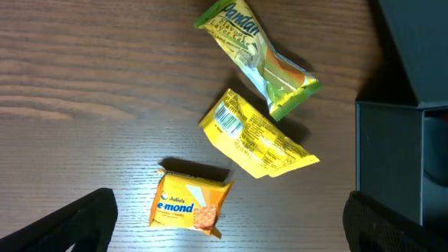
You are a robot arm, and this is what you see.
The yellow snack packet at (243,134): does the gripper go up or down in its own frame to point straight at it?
For pointing at the yellow snack packet at (243,134), the required vertical shift in gripper coordinates is down.

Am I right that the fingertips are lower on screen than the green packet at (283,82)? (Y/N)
Y.

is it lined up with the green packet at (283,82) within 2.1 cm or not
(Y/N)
N

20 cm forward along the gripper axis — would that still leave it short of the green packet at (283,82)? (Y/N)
N

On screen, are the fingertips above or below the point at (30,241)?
The fingertips appear above the point at (30,241) in the camera image.

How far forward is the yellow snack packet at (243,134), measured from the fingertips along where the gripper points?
The yellow snack packet at (243,134) is 123 mm ahead.

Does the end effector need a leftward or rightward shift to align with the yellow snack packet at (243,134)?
The answer is right.

